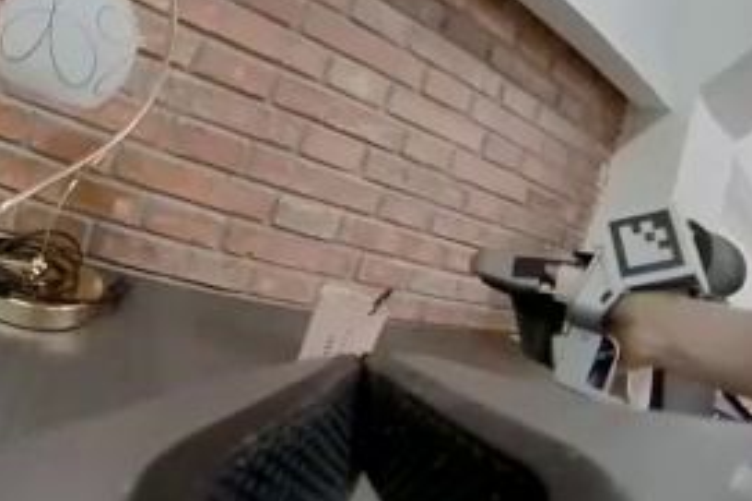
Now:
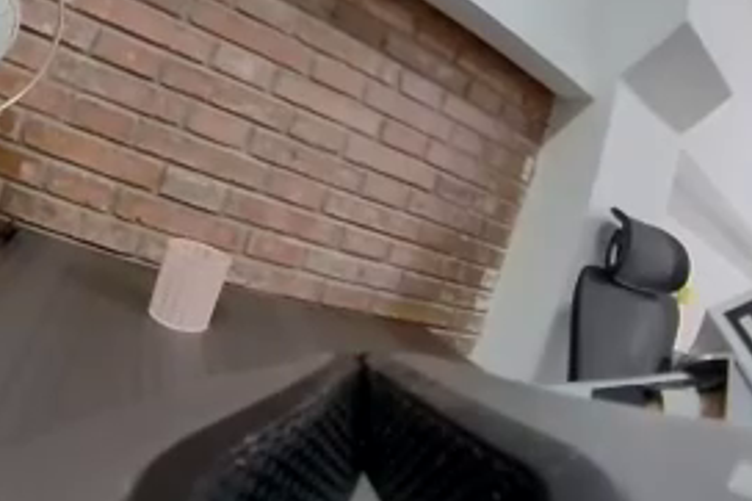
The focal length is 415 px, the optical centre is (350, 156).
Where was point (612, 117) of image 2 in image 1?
[689, 131]
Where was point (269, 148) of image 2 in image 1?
[382, 169]
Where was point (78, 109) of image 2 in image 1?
[182, 135]
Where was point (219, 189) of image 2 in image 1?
[333, 216]
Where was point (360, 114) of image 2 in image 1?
[466, 130]
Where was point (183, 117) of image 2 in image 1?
[297, 141]
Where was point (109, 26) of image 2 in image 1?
[213, 38]
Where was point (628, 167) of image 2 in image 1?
[697, 179]
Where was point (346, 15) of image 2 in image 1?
[455, 24]
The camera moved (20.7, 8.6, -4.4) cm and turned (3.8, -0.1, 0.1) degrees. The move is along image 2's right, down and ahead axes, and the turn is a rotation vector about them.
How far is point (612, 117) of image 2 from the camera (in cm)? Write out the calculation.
In image 1: (689, 131)
Lens distortion: too large to triangulate
Depth by eye ≈ 90.8 cm
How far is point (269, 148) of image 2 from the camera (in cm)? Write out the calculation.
In image 1: (382, 169)
Lens distortion: small
With the camera's turn undone = (382, 169) rotated by (-3.8, 0.1, -0.1) degrees = (383, 197)
Shift in x = 383 − 269 = 114 px
Pixels from centre = 383 − 350 = 33 px
Depth = (focal length × move right − pixels from centre × move ahead) / shift = (415 × 20.7 − 33 × (-4.4)) / 114 = (8590.5 − (-145.2)) / 114 = 8735.7 / 114 = 76.6 cm
